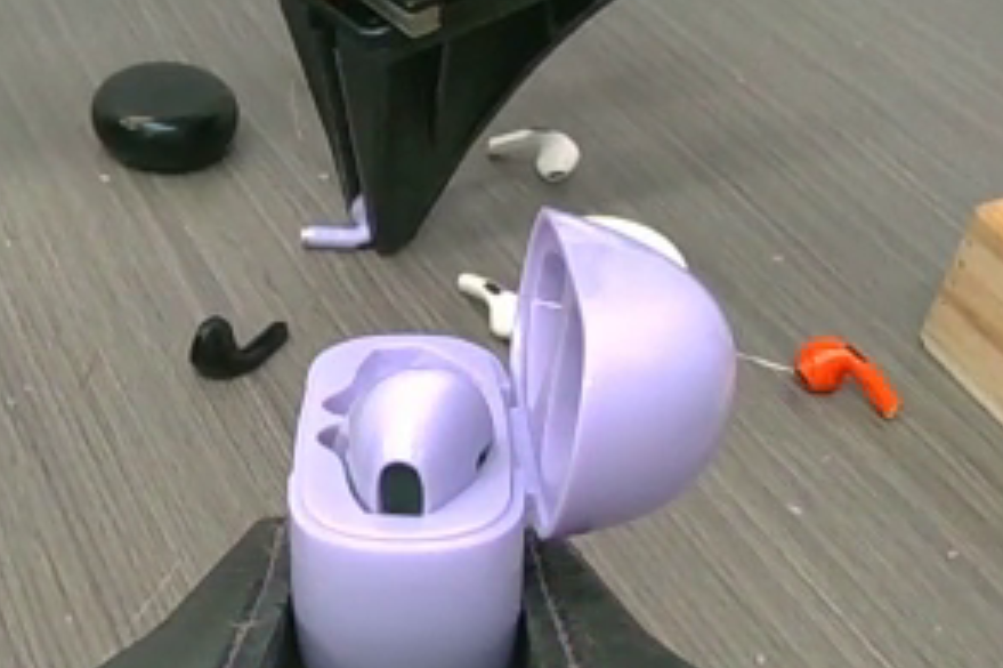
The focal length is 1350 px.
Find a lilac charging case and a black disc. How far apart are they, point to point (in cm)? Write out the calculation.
Lilac charging case: pixel (576, 436), depth: about 10.8 cm
Black disc: pixel (166, 118), depth: about 44.1 cm
Offset in the image plane: about 13.5 cm
Depth offset = 44.1 - 10.8 = 33.3 cm
Total distance = sqrt(offset in the image plane^2 + depth offset^2) = sqrt(13.5^2 + 33.3^2) = 35.9 cm
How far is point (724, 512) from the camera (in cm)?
36.0
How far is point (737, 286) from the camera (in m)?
0.435
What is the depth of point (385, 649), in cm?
11.2
